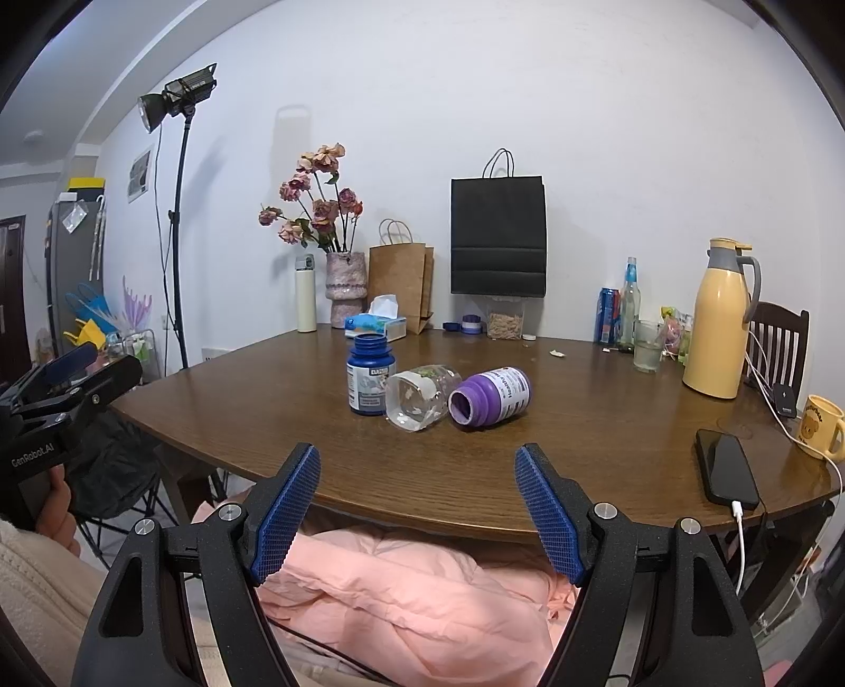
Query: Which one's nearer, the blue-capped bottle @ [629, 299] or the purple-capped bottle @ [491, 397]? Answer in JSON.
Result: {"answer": "purple-capped bottle"}
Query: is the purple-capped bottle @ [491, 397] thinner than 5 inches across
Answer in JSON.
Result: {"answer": true}
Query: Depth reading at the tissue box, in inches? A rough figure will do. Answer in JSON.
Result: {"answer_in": 32}
